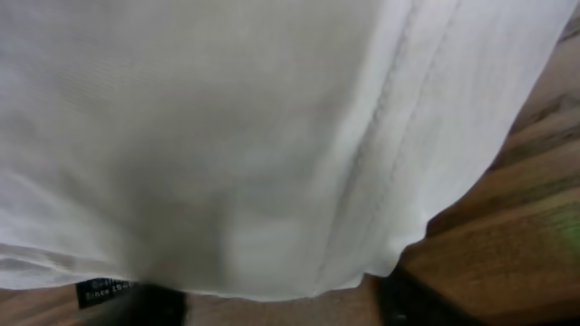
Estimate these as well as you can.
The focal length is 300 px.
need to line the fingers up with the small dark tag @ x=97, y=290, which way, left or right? Easy: left.
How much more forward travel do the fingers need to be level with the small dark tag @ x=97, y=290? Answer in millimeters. Close to 7mm.
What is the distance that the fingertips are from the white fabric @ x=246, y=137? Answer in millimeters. That's about 49mm.
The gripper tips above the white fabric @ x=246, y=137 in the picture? No.
